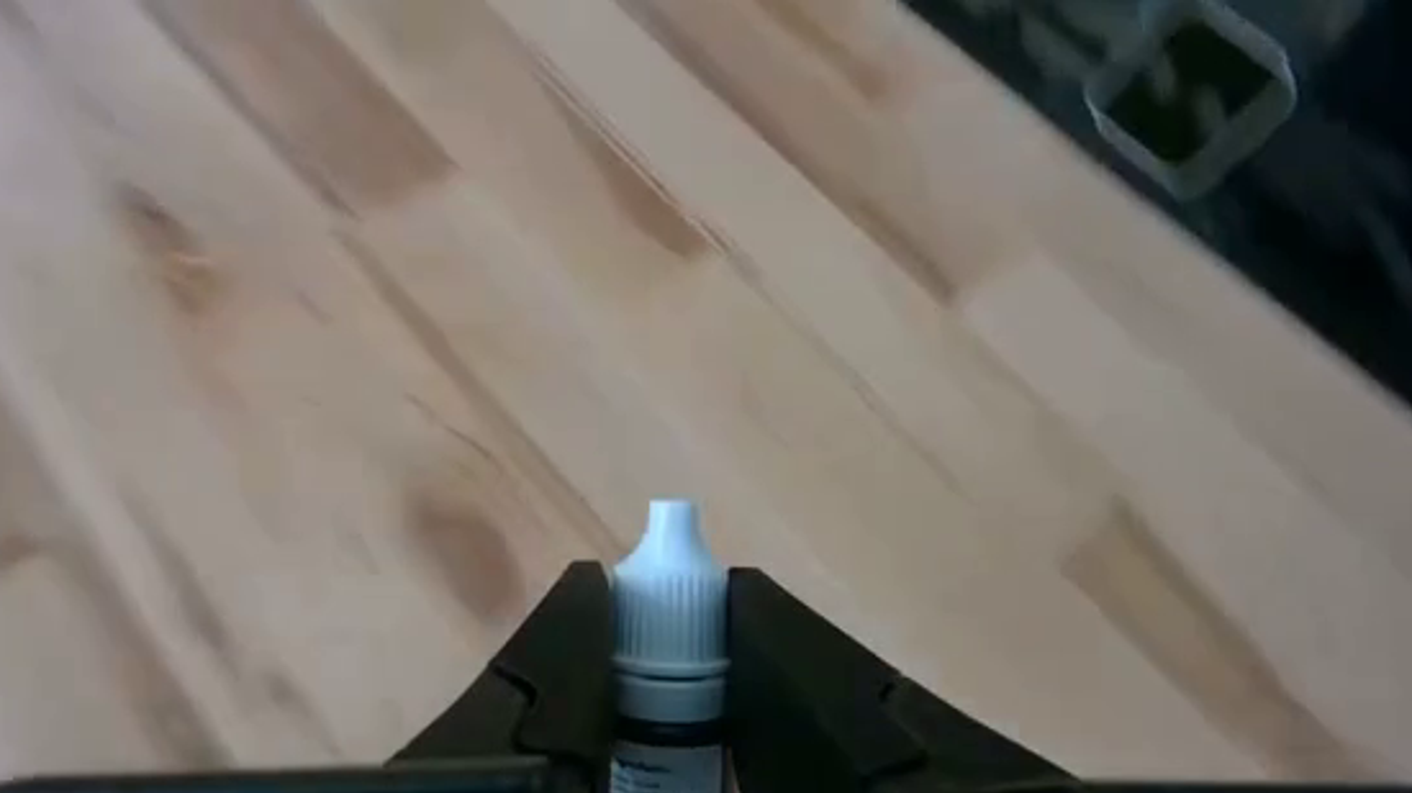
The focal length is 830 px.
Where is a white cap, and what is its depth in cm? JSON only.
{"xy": [668, 576], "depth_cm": 10.0}
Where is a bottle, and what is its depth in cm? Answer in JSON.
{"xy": [668, 766], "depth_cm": 9.7}
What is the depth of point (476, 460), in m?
0.210
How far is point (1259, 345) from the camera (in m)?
0.267
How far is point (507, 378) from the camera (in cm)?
22.2
